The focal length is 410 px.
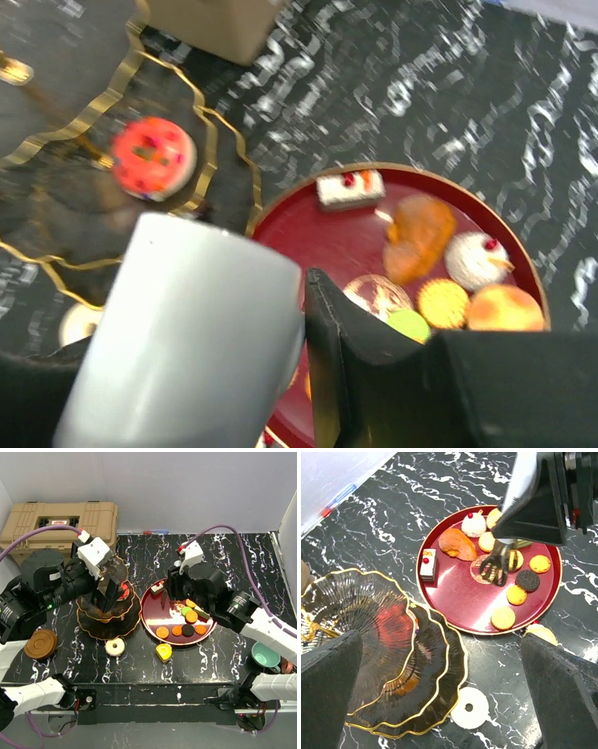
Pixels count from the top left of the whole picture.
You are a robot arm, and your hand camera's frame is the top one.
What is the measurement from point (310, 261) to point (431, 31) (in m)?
0.33

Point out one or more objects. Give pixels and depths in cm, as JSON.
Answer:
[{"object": "pink donut", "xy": [152, 157], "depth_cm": 31.4}]

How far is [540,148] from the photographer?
458mm

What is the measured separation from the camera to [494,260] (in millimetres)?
385

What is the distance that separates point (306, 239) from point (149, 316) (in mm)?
361

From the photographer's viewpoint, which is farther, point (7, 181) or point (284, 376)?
point (7, 181)

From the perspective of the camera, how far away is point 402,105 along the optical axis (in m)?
0.49

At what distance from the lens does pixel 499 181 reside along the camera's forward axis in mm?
449

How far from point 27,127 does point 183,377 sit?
193mm

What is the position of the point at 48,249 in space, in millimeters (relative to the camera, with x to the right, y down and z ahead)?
(-193, 20, 300)

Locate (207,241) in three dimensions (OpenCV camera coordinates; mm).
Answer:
(-20, 4, 86)

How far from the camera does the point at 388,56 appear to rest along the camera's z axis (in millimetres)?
510

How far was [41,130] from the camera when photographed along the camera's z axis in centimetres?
20.3

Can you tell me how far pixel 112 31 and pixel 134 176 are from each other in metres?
0.12

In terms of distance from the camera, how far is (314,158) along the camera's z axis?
1.549 feet

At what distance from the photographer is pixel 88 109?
0.675 feet

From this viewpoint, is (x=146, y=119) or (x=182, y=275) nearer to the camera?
(x=182, y=275)

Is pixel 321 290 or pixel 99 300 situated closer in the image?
pixel 321 290
